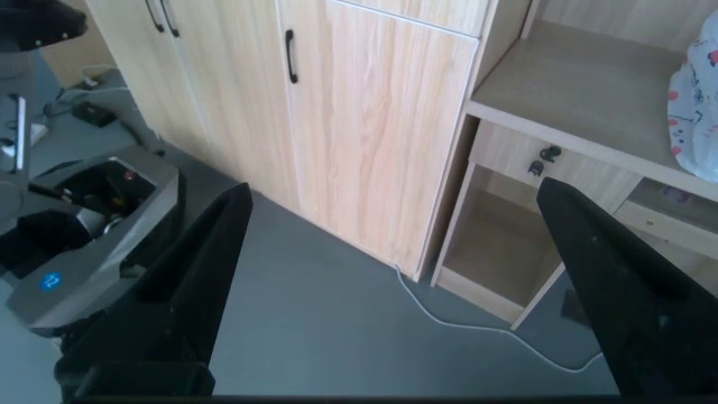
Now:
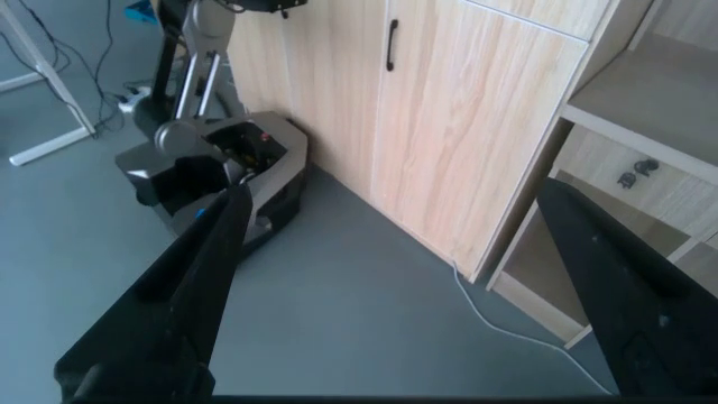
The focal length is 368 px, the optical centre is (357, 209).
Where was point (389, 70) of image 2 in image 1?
[294, 82]
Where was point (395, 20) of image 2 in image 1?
[289, 31]
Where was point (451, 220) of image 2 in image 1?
[384, 225]
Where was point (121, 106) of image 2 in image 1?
[6, 149]
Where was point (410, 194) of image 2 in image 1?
[340, 204]
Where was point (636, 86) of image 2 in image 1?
[533, 75]
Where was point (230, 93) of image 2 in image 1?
[137, 120]
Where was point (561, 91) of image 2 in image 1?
[462, 89]
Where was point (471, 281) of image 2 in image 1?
[415, 280]
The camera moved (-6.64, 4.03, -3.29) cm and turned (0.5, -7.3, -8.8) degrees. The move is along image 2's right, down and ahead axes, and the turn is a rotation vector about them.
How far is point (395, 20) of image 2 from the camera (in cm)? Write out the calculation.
In image 1: (289, 31)
Lens distortion: small
With the camera's turn undone = (289, 31) rotated by (-0.5, 7.3, 8.8) degrees = (364, 32)
Parallax in x = 364 − 395 = -31 px
Pixels from centre = 364 − 357 = 7 px
Depth = (focal length × move right − pixels from centre × move ahead) ÷ parallax = (368 × (-6.64) − 7 × (-3.29)) ÷ (-31) = (-2443.52 − (-23.03)) ÷ (-31) = -2420.49 ÷ (-31) = 78.1 cm
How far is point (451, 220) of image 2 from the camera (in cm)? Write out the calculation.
In image 1: (384, 225)
Lens distortion: small
With the camera's turn undone = (384, 225) rotated by (-0.5, 7.3, 8.8) degrees = (429, 236)
Parallax in x = 429 − 451 = -22 px
Pixels from centre = 429 − 357 = 72 px
Depth = (focal length × move right − pixels from centre × move ahead) ÷ parallax = (368 × (-6.64) − 72 × (-3.29)) ÷ (-22) = (-2443.52 − (-236.88)) ÷ (-22) = -2206.64 ÷ (-22) = 100.3 cm
